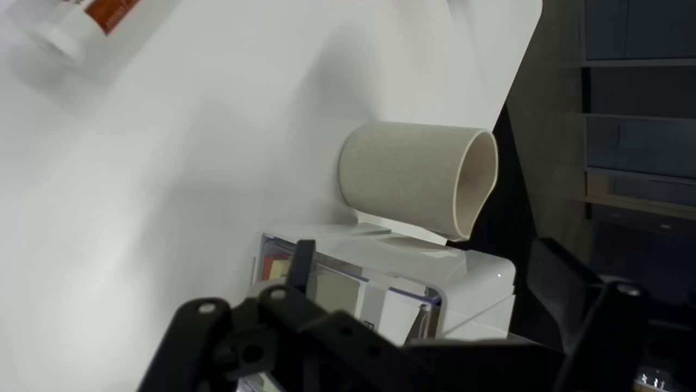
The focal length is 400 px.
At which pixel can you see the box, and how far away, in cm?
[482, 278], 22.5 cm

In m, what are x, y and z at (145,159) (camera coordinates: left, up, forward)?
(0.102, 0.020, 0.199)

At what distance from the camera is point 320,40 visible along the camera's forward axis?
0.912ft

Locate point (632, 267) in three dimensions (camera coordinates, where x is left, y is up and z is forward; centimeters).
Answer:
(-333.8, -80.4, 473.4)

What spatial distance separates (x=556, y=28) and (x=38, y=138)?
3866mm

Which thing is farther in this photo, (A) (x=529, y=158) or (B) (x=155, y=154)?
(A) (x=529, y=158)

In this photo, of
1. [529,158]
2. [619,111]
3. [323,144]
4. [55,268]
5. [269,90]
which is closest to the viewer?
[55,268]

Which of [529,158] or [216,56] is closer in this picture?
[216,56]

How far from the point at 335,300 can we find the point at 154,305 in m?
0.117

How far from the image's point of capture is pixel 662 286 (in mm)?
4531

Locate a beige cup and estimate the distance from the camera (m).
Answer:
(402, 171), 0.278 m

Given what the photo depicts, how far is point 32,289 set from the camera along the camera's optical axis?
0.172 m

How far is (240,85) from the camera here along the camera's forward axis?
23.4cm

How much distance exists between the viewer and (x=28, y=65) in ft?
0.513

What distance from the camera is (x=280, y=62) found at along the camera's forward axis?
254mm

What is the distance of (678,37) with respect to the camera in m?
3.402

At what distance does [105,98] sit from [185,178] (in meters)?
0.055

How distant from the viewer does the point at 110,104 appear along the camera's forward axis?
182 mm

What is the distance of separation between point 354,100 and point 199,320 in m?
0.248
